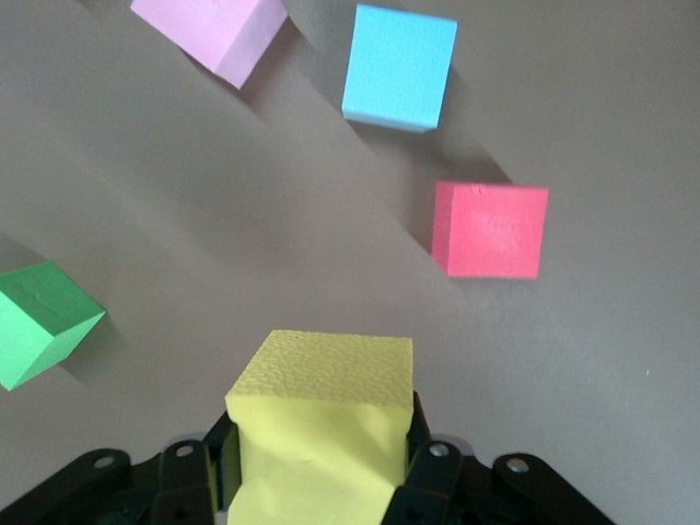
Suppose the right side of the image were blacked out. Would the pink block located at x=489, y=226 be hidden? Answer: Yes.
To drag a cursor across this photo from the pink block located at x=489, y=226 to the green block located at x=47, y=314, which way would you move the mouse, right or left? Answer: Left.
If the green block located at x=47, y=314 started tipping sideways toward the yellow block located at x=319, y=405, which side of the green block located at x=47, y=314, left or right as the camera sees it, would need a brace? Answer: Right.
If something moved straight from the lens to each object at the same pace, which trip, to the yellow block located at x=319, y=405 or the pink block located at x=489, y=226, would be slower? Answer: The pink block.
Moving straight at a fixed speed, which of the yellow block located at x=319, y=405 or the pink block located at x=489, y=226 would take the camera more seconds to touch? Answer: The pink block.
